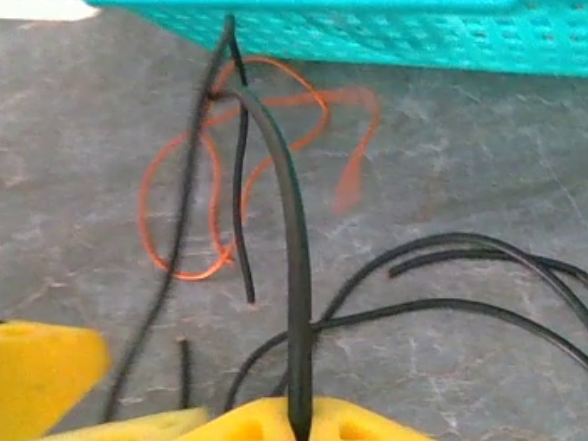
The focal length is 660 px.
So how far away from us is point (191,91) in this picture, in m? Close to 0.319 m.
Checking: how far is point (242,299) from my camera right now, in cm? Maybe 27.3 cm.
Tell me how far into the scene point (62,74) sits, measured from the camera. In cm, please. The camera is 35.8 cm from point (62,74).
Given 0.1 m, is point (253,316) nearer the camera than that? nope
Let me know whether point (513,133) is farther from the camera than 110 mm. yep
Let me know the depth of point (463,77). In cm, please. That's 26.5 cm.
